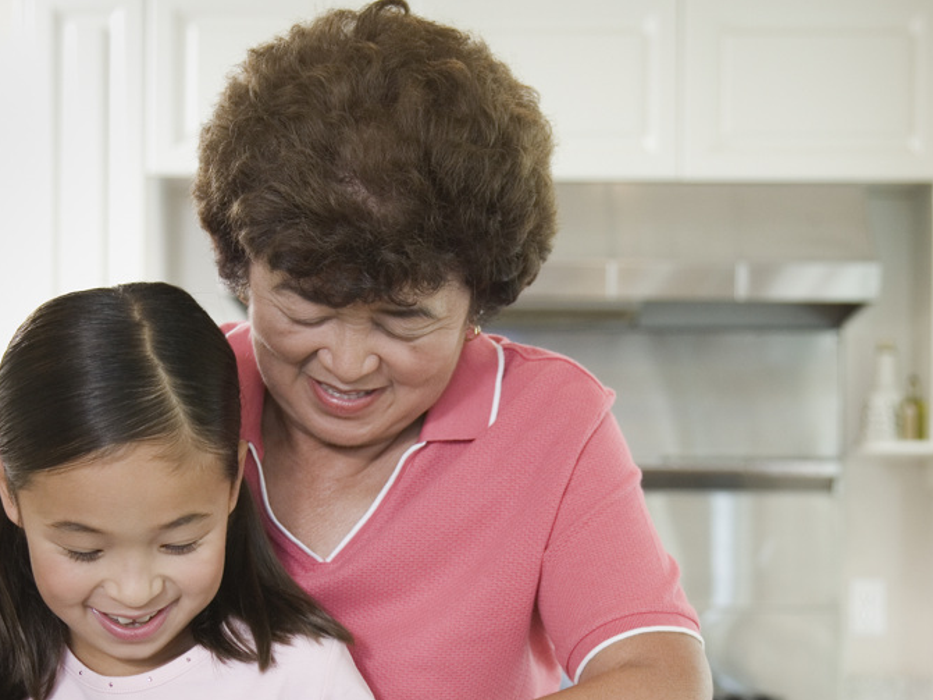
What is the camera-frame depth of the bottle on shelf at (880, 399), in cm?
342.0
